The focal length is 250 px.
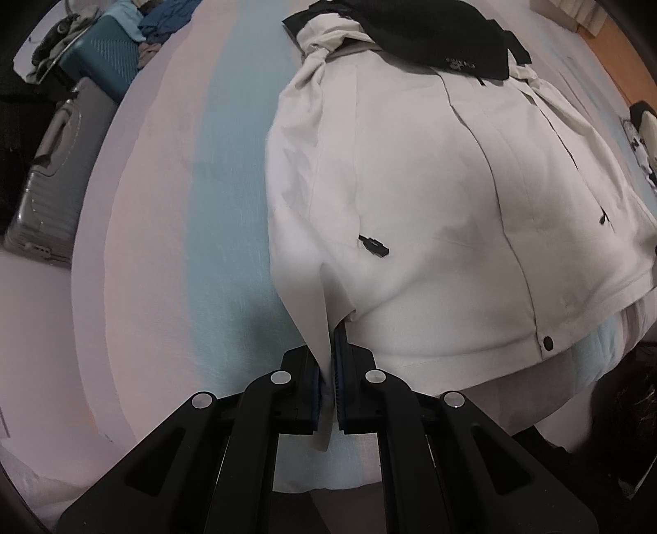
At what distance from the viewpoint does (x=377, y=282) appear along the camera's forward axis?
0.654 ft

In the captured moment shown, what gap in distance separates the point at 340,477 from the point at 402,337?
0.156m

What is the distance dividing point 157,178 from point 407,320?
0.357 meters

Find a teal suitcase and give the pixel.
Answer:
(102, 54)

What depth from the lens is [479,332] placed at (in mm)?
182

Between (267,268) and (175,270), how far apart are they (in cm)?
11.3

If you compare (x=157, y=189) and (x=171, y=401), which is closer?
(x=171, y=401)

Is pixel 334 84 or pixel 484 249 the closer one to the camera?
pixel 484 249

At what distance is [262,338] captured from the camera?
22.2cm

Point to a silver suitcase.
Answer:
(53, 173)

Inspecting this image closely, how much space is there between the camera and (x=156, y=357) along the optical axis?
0.227 m

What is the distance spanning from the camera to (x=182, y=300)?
0.777 ft

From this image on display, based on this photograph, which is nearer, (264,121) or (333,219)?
(333,219)

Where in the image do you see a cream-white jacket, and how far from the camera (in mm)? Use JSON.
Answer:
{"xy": [418, 176], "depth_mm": 225}

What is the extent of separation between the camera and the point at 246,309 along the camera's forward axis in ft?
0.748

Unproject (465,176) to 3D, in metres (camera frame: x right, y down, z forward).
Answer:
(0.142, -0.095, 0.216)

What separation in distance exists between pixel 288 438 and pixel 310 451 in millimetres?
24

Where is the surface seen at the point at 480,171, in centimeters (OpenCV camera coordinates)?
(16.1, -10.3, 21.4)

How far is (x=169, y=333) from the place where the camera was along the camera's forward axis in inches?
9.10

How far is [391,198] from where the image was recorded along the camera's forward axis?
223 mm

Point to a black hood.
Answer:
[435, 32]
